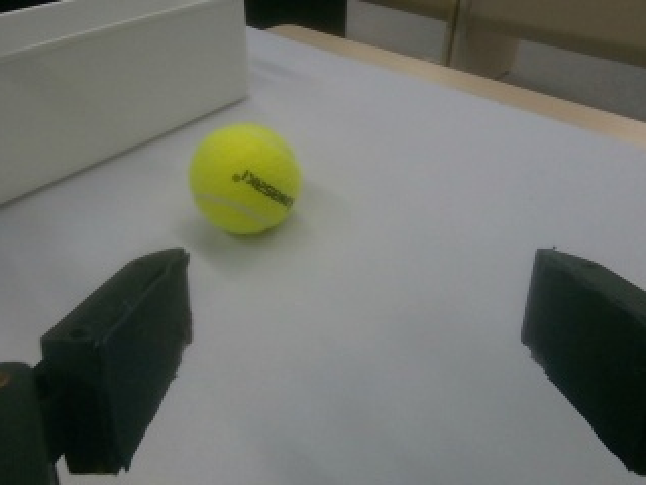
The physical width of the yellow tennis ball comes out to 6 cm.
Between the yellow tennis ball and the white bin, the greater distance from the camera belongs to the white bin.
